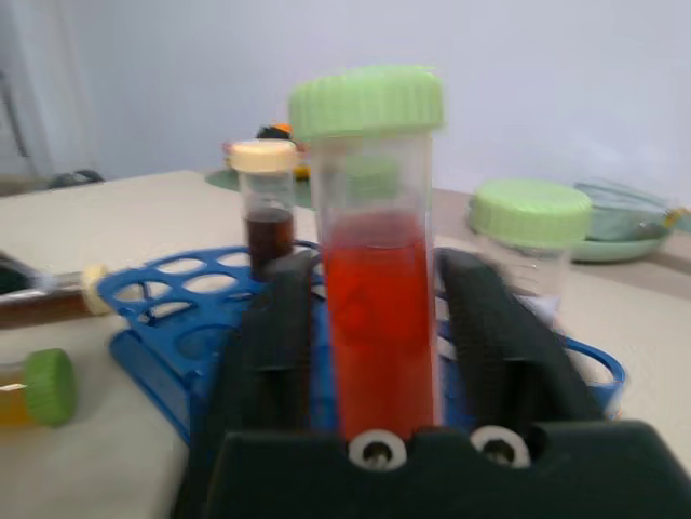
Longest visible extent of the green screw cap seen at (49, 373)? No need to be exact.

35 mm.

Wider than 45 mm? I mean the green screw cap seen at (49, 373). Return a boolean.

False

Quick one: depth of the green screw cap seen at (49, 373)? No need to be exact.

190 mm.

